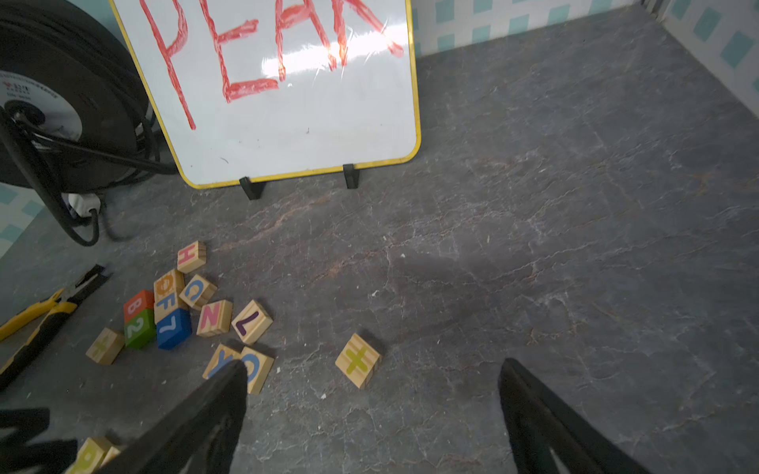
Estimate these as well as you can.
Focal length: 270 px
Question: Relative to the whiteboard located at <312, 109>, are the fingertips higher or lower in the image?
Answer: In the image, the fingertips appear lower than the whiteboard located at <312, 109>.

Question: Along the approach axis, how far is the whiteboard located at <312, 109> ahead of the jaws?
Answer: Looks like 11.4in.

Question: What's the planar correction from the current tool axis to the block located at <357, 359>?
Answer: You'd move 0.6in left and 4.2in down.

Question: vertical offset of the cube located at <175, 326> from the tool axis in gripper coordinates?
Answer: Go 5.3in down.

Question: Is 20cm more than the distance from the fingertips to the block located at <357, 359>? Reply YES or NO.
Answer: YES.

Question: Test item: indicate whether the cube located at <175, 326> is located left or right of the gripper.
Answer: Hmm, left.

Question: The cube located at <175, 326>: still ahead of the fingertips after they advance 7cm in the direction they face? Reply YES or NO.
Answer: YES.

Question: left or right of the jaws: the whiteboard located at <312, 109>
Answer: The whiteboard located at <312, 109>? left.

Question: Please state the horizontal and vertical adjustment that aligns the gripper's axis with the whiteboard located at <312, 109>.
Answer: Shift 3.1in left and 2.6in up.

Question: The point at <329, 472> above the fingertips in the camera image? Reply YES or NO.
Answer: NO.

